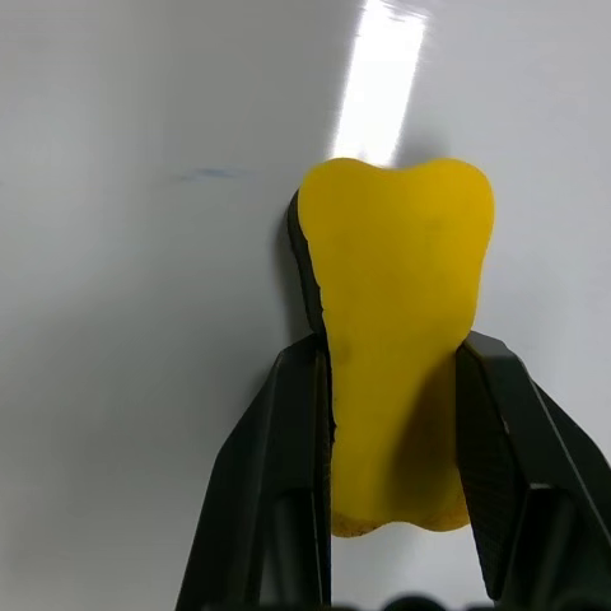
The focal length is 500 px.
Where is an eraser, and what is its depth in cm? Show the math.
Position in the image: (393, 369)
Endpoints: (395, 169), (395, 521)
Apparent size = 521 - 169 = 352 px
Actual size ≈ 6.2 cm
Depth = focal length * actual size / apparent size = 500 * 6.2 / 352 = 8.8 cm
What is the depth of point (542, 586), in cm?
6.6
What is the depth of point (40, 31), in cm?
8.7
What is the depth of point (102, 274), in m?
0.10
